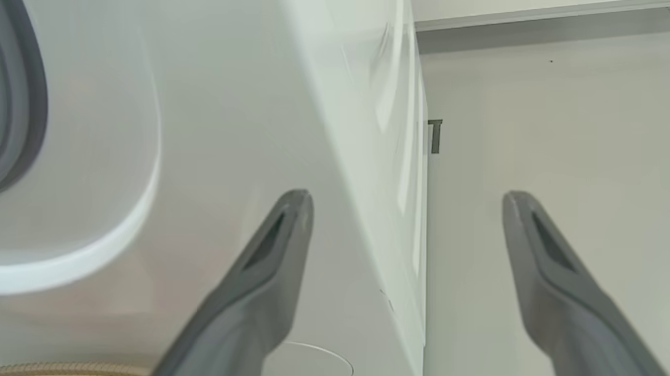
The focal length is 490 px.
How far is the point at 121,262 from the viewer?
12.62 inches

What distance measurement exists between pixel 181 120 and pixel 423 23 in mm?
668

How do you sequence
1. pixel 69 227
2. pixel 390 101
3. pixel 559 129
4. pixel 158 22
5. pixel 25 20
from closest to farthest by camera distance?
pixel 158 22
pixel 25 20
pixel 69 227
pixel 390 101
pixel 559 129

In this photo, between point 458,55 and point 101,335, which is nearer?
point 101,335

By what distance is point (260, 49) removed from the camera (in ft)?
0.638

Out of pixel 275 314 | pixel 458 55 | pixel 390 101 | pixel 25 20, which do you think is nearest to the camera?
pixel 275 314

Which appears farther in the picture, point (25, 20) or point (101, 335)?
point (101, 335)

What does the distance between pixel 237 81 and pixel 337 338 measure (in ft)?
0.763

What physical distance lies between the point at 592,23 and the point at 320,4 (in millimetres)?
798

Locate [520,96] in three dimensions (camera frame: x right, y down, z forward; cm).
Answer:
(28.8, -14.1, 72.8)

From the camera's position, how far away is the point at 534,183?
60.2cm

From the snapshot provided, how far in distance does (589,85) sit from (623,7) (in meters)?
0.158

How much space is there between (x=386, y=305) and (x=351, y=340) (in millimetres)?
60

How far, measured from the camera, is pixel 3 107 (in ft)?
0.842

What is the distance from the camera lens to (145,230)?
292 millimetres

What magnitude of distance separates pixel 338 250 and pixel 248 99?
11.4 centimetres

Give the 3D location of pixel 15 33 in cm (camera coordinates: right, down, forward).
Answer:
(-14.2, -6.9, 22.6)

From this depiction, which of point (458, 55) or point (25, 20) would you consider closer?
point (25, 20)

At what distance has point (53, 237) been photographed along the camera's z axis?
13.57 inches

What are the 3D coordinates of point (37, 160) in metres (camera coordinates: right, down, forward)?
(-0.168, -0.016, 0.291)

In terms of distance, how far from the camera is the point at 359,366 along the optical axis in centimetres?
40.9

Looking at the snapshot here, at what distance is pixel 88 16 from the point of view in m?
0.214

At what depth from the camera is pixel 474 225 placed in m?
0.581
